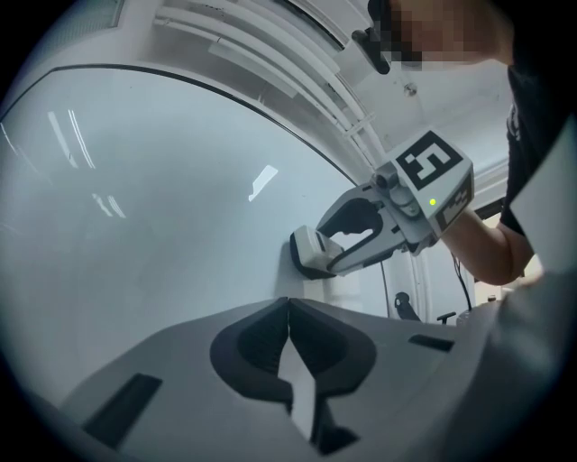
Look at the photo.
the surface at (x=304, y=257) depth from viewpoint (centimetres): 15.6
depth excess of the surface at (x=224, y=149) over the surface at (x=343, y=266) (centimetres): 2.6
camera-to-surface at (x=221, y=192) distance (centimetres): 16.0
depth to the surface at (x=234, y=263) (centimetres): 14.4
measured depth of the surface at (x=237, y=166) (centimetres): 18.8
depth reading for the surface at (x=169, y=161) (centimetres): 12.4
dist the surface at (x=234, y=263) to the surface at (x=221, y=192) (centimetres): 9.1
